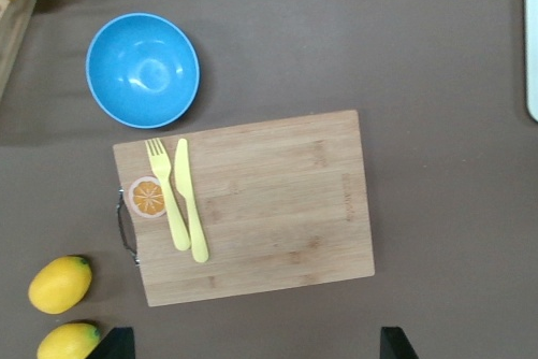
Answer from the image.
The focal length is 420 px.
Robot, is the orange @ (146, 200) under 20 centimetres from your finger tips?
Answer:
no
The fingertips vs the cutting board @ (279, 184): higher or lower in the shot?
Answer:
Lower.
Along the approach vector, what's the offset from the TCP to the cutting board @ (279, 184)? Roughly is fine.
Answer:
16 inches forward.
